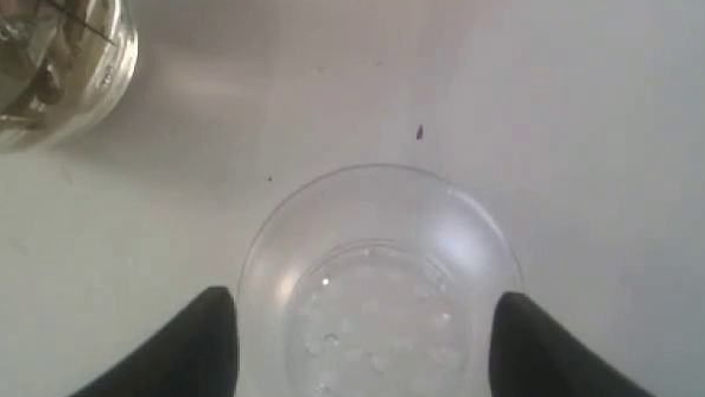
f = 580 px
For the measuring cup, what's the left/right correction for the gripper (cm)? No need to be exact. Answer in JSON. Positive means left.
=> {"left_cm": 8}
In the tool frame, what's the up-or-down component of the offset to the measuring cup from the tool axis (cm)? No need to be exact. Answer in JSON. Positive means down.
=> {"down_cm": -6}
How deep is the measuring cup relative to the fingertips, in the gripper's pointing direction (cm)? No need to be exact. Answer in JSON.
=> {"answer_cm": 6}
